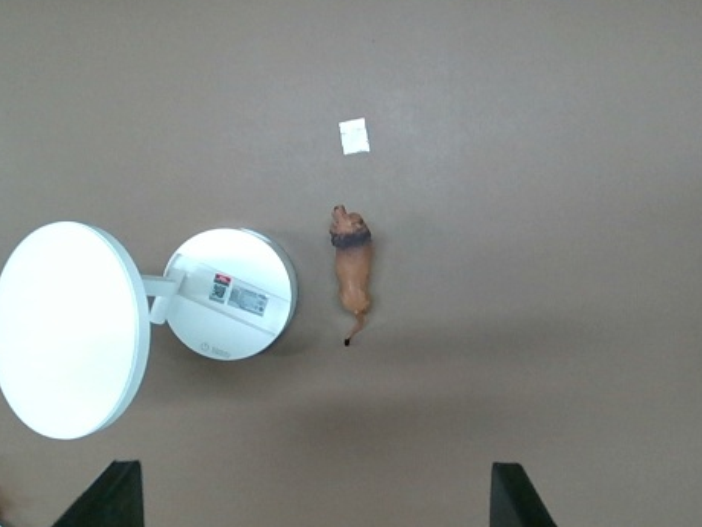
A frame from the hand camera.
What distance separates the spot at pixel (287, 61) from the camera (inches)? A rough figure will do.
Around 21 in.
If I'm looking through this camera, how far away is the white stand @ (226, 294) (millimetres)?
That's 530 mm.
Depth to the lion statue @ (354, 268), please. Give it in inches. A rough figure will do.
The camera is 19 in from the lion statue @ (354, 268).
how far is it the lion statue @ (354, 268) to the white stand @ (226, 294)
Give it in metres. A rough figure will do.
Roughly 0.12 m in a straight line.
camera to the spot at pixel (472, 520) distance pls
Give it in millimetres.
560 mm from the camera.
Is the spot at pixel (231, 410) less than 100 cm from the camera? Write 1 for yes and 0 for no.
1
